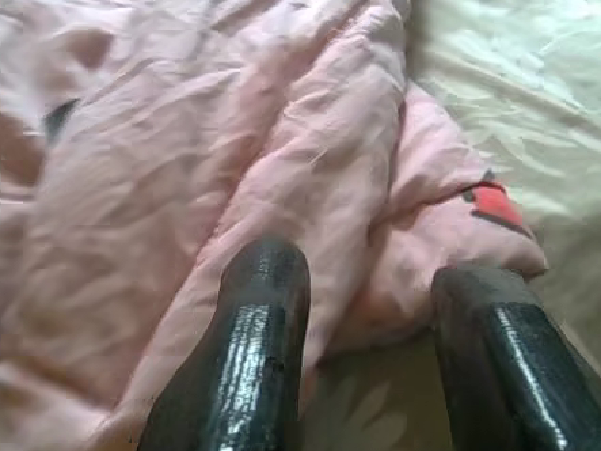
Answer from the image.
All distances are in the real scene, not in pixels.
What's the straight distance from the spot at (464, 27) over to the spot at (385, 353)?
approx. 29.0 cm

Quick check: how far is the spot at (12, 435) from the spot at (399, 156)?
approx. 15.5 cm

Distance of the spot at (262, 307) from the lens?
approx. 7.2 cm

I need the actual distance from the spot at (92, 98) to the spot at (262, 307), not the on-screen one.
approx. 14.4 cm

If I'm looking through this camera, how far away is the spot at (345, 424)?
approx. 18.9 cm

